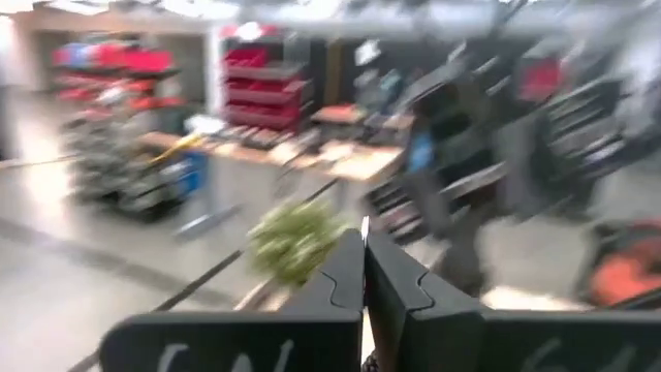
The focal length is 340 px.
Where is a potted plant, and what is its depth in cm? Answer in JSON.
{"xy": [294, 236], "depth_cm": 57.9}
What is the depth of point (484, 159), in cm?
25.2
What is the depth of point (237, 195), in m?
3.597
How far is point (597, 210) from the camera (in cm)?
324.3
